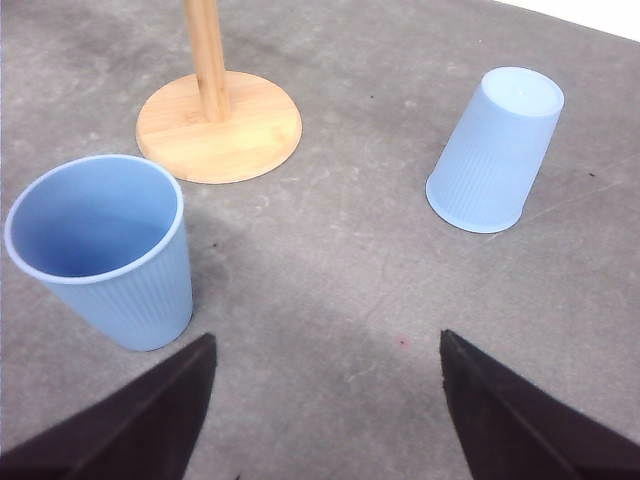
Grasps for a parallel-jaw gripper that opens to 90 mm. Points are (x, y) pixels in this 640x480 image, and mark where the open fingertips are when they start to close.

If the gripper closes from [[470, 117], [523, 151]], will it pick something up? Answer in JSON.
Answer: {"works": false, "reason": "too_narrow"}

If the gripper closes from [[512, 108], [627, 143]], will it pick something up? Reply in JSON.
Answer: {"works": false, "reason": "finger_hits_object"}

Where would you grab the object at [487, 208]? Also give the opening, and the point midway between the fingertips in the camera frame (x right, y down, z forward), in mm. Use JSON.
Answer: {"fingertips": [[448, 112], [562, 153]], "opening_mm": 84, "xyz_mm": [127, -77, 329]}

